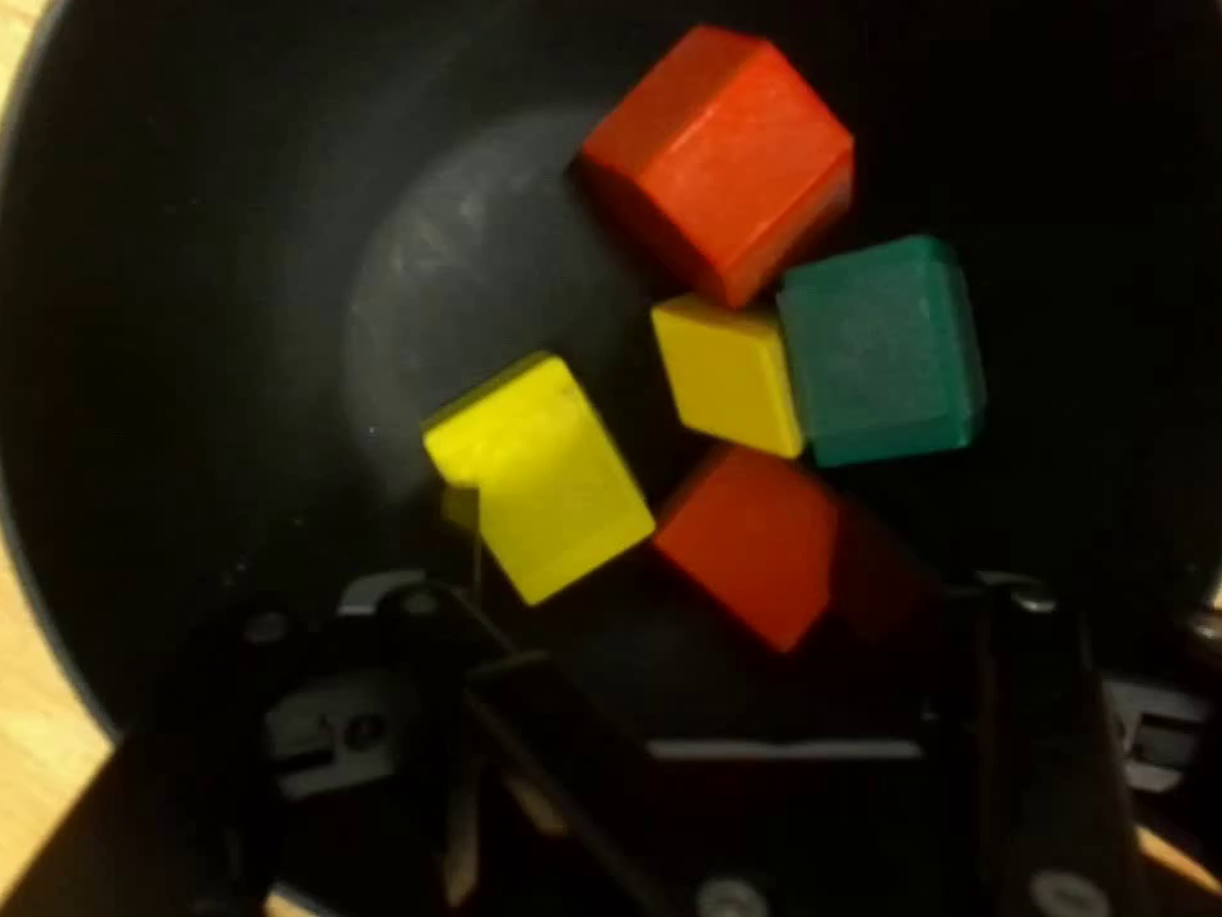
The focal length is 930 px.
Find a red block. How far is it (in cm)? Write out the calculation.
Pixel: (756, 541)
Endpoints: (694, 477), (884, 634)
Size in the image = √((884 - 694)² + (634 - 477)²) = 246 px
Real size ≈ 4.2 cm
Depth = focal length × real size / size in the image = 930 × 4.2 / 246 = 15.9 cm
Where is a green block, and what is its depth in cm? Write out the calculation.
Pixel: (884, 357)
Endpoints: (863, 248), (900, 457)
Size in the image = √((900 - 863)² + (457 - 248)²) = 212 px
Real size ≈ 3.5 cm
Depth = focal length × real size / size in the image = 930 × 3.5 / 212 = 15.4 cm
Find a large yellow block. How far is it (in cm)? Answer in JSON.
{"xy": [553, 473], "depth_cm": 16.4}
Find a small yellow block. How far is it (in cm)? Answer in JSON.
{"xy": [724, 371], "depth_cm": 16.2}
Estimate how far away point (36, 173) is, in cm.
10.6
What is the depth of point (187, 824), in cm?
8.3
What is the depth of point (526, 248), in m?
0.18
